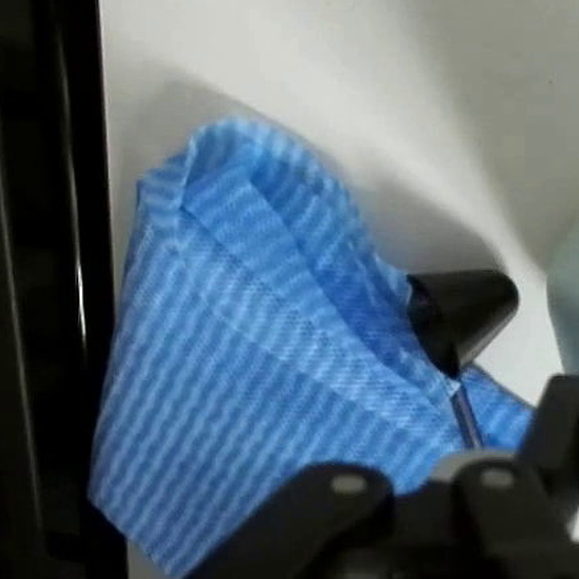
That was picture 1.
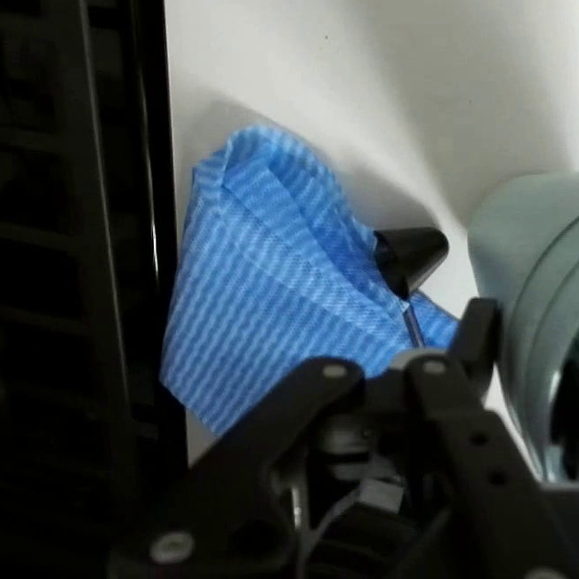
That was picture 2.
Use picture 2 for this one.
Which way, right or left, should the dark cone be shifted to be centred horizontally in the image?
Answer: Left
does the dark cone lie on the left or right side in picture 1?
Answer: Right
